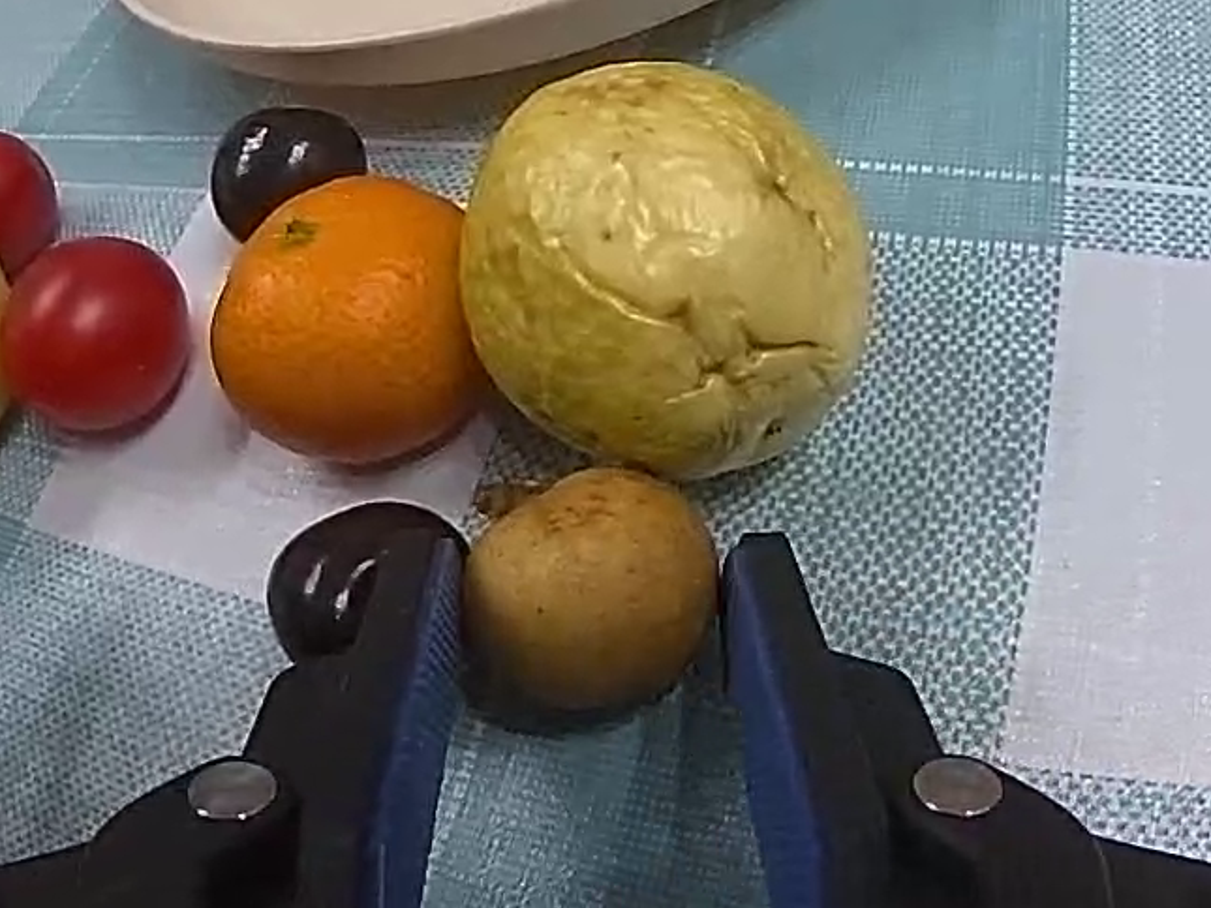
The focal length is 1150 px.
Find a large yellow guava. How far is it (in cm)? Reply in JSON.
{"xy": [665, 269], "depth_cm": 12.4}
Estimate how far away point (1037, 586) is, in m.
0.134
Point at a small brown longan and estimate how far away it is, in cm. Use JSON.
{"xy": [590, 620], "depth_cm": 12.2}
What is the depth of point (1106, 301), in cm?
15.6
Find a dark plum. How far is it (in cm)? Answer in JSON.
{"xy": [333, 571], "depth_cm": 13.5}
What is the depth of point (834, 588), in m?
0.142
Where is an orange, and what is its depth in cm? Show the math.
Position in the image: (342, 317)
Edges: (322, 184), (361, 469)
Size in pixels = √((361 - 322)² + (469 - 184)²) = 288 px
True size ≈ 4.0 cm
Distance from the camera = focal length × true size / size in pixels = 1150 × 4.0 / 288 = 16.0 cm
